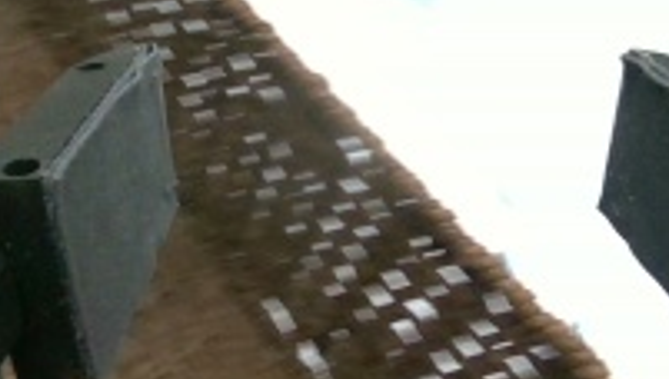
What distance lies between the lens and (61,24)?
300 millimetres

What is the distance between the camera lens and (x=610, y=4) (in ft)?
1.606

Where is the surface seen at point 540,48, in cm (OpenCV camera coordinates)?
(12.6, -8.6, 43.6)

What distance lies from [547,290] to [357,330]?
0.137 meters

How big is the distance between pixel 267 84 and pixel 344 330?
85 mm

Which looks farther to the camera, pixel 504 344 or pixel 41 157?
pixel 504 344

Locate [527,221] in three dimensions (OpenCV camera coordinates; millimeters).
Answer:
(95, 15, 353)

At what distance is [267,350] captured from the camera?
271 millimetres

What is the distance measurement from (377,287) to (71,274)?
14.0 centimetres

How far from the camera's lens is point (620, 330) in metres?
0.332

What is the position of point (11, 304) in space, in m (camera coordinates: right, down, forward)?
(-0.035, 0.012, 0.079)

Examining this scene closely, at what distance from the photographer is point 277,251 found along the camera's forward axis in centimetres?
24.8

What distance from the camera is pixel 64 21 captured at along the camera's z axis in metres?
0.295

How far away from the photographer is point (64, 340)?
84 mm

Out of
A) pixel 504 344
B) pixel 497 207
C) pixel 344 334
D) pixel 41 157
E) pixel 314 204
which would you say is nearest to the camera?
pixel 41 157

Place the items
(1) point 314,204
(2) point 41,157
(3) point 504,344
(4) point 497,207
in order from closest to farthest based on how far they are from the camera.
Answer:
(2) point 41,157 → (3) point 504,344 → (1) point 314,204 → (4) point 497,207

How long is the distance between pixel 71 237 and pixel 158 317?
193 mm

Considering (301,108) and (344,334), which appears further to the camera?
(344,334)

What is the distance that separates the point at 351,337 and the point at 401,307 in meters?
0.034

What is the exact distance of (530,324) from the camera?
17.2 centimetres

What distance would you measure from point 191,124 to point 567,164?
8.56 inches

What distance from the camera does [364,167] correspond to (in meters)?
0.193
